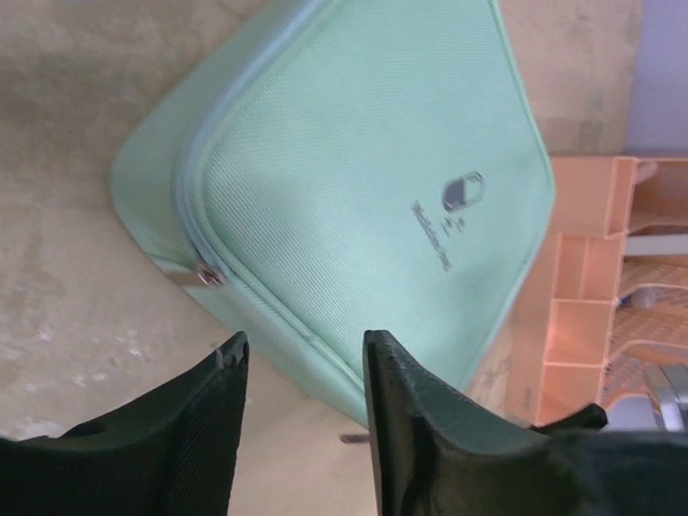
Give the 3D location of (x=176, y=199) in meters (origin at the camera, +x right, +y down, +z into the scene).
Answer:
(-0.060, -0.021, 0.164)

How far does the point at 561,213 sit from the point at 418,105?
0.353 m

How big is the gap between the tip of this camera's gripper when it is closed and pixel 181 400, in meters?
0.062

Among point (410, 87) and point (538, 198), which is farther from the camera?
point (538, 198)

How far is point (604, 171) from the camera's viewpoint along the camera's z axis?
47.2 centimetres

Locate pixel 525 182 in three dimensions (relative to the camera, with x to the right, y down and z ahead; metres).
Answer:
(0.126, -0.053, 0.323)

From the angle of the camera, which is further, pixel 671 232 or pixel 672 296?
pixel 672 296

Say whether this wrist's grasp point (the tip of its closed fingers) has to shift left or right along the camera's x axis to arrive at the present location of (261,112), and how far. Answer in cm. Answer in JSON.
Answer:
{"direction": "left", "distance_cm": 2.1}

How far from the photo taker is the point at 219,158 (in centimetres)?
16.5

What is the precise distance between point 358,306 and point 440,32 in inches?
5.56

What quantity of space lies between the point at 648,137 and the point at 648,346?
0.339 meters

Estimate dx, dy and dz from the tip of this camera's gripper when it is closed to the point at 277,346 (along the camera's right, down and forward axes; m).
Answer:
(-0.022, 0.015, 0.069)

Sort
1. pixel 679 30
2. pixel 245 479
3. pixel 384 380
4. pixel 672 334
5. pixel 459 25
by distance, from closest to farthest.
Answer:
pixel 384 380
pixel 459 25
pixel 245 479
pixel 672 334
pixel 679 30

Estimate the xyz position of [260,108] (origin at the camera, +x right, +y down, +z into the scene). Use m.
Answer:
(-0.031, -0.055, 0.171)

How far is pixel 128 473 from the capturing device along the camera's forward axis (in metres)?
0.060

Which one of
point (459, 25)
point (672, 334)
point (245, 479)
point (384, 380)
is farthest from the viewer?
point (672, 334)

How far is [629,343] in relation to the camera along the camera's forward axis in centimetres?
61.8

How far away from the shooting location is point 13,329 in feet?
0.695

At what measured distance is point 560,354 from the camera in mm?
566

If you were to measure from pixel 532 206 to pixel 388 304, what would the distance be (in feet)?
0.531

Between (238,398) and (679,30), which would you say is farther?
(679,30)

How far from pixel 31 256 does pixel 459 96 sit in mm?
227

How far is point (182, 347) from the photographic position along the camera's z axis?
10.72 inches

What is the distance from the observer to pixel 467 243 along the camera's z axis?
0.923ft

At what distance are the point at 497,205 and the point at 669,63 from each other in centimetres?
63.6

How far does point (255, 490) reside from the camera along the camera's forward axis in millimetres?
330

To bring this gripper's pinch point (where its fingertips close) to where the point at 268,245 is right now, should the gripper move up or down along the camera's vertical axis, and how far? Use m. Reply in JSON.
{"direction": "up", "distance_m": 0.031}
